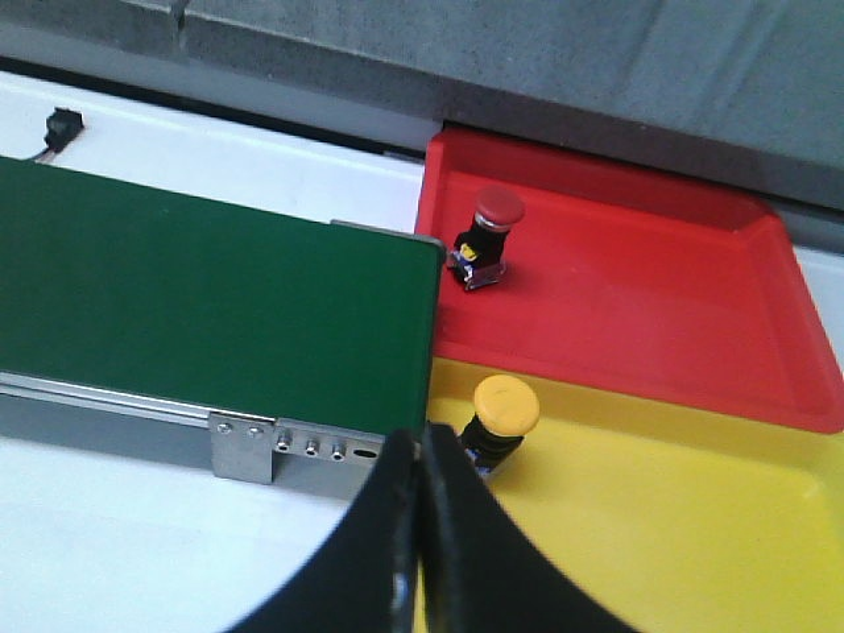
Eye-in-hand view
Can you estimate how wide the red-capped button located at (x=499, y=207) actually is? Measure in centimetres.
3.4cm

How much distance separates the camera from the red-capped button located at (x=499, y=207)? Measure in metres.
0.459m

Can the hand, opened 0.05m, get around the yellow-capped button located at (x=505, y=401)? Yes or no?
yes

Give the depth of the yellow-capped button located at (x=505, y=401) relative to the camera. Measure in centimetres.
35.7cm

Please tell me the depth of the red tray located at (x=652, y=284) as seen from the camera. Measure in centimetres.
54.8cm

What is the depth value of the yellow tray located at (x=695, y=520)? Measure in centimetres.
41.1cm

